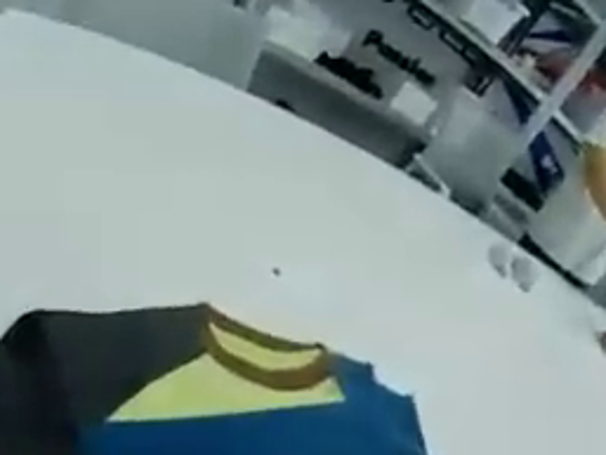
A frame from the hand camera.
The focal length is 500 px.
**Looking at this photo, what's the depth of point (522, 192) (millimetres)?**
About 3016 mm.

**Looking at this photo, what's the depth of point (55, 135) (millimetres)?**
About 507 mm.

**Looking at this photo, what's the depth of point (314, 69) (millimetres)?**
About 2120 mm.

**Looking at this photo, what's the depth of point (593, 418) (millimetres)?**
About 782 mm.

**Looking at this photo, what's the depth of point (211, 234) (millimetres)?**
About 515 mm.

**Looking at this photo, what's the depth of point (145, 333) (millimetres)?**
About 351 mm.

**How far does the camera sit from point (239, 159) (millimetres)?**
About 714 mm.

